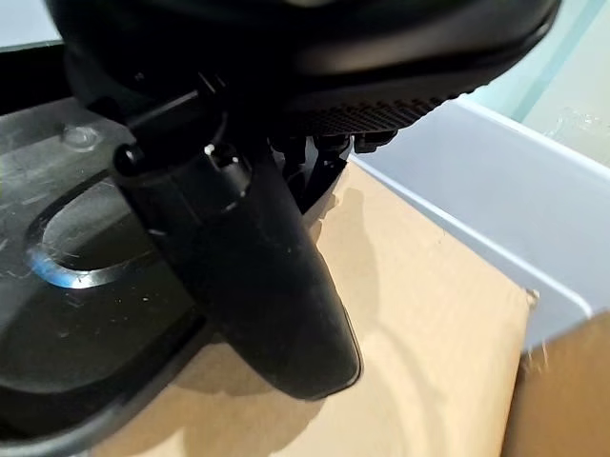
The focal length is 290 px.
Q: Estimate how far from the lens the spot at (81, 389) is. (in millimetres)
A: Estimated at 88 millimeters.
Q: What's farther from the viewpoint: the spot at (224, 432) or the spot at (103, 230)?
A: I think the spot at (103, 230).
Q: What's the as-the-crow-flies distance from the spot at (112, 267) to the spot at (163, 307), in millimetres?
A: Estimated: 28 millimeters.
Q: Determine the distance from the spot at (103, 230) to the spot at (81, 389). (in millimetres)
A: My estimate is 62 millimeters.
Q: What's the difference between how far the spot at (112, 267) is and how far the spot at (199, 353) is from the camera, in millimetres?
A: Just about 20 millimeters.
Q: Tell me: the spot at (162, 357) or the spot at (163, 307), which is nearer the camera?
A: the spot at (162, 357)
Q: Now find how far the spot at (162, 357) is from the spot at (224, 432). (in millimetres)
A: ~27 millimeters
